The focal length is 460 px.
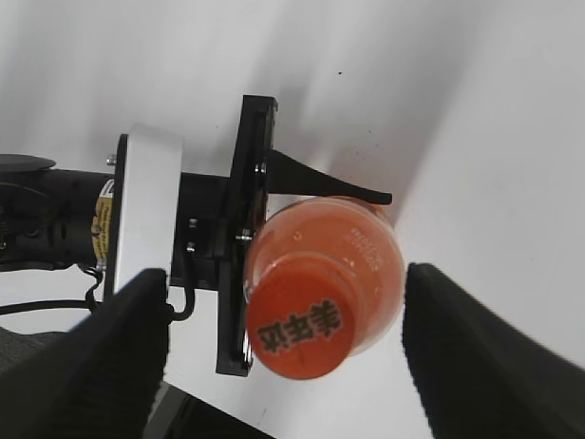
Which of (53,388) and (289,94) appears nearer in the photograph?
(53,388)

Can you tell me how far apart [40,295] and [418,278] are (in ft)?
1.28

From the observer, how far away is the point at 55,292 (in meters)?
0.40

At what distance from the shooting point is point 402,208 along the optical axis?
34.0 centimetres

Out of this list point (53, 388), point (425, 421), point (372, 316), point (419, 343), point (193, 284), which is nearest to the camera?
point (53, 388)

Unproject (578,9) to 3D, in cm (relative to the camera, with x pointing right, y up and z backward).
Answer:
(18.7, 13.7, -30.2)

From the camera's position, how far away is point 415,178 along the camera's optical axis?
33.6 cm

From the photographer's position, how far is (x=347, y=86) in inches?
13.37

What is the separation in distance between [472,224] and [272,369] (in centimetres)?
25.2

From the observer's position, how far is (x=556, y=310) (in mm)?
323

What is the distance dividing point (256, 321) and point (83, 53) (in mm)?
349

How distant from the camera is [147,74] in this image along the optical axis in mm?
371

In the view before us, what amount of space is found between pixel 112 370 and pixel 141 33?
343 mm

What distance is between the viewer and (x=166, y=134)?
0.639ft

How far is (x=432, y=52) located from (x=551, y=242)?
15.4cm

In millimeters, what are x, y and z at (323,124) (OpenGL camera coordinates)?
(23, 71, -346)

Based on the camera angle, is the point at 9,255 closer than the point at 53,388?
No

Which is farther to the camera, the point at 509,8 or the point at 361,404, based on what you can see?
the point at 361,404

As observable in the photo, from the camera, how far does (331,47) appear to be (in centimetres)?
33.9

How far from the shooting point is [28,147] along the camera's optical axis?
15.73 inches

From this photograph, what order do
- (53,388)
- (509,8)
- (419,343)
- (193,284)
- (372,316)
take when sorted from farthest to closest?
(509,8)
(193,284)
(372,316)
(419,343)
(53,388)

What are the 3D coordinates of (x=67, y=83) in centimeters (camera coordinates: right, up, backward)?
(-18.6, 11.3, -38.6)

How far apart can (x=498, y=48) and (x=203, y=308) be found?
289mm
